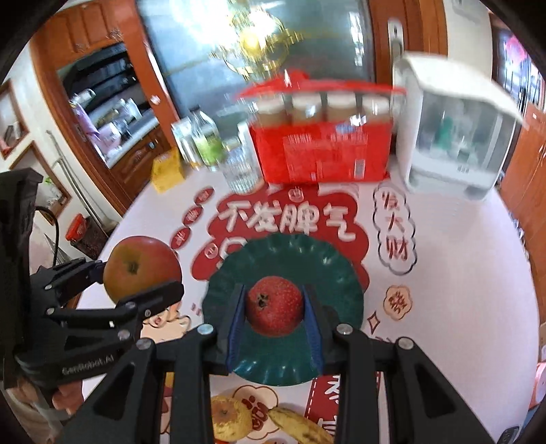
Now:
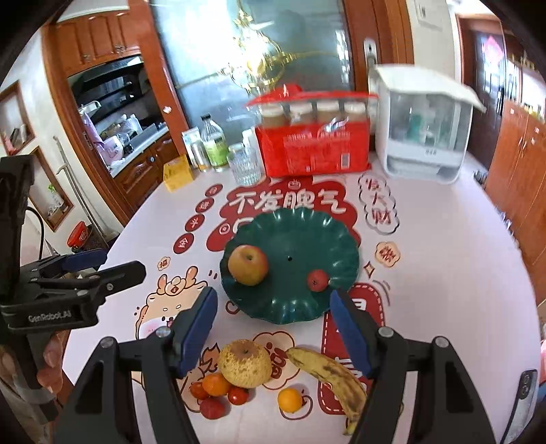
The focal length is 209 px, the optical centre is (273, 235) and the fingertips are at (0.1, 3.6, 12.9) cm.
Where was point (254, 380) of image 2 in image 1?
[232, 439]
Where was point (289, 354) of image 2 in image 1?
[270, 415]
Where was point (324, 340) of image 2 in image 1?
[309, 401]
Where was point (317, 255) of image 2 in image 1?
[314, 301]
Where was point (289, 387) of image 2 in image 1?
[270, 439]
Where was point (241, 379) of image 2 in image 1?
[219, 437]
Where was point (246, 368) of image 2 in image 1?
[224, 431]
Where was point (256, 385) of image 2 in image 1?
[235, 440]
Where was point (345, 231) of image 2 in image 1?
[350, 272]
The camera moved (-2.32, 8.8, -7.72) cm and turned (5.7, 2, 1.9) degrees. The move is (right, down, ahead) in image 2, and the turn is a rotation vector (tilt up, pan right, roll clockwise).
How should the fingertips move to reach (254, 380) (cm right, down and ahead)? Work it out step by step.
Same point in image 1: (232, 439)
Lens distortion: too large to triangulate
Depth ~ 20.6 cm
Right of the camera ~ -2.4 cm
Down from the camera ~ 17.5 cm
From the fingertips = (right, down, depth) - fingertips = (-2.4, 17.5, 20.6) - (0.1, 3.6, 12.9) = (-2.5, 13.9, 7.7) cm
Would the fingertips close on that exact spot? no
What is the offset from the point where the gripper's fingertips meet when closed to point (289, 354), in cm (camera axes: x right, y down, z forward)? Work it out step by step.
Same point in image 1: (270, 415)
Lens distortion: too large to triangulate
Depth ~ 24.2 cm
Right of the camera ~ 2.0 cm
Down from the camera ~ 15.6 cm
From the fingertips = (right, down, depth) - fingertips = (2.0, 15.6, 24.2) - (0.1, 3.6, 12.9) = (1.9, 12.0, 11.3) cm
Would the fingertips close on that exact spot? no
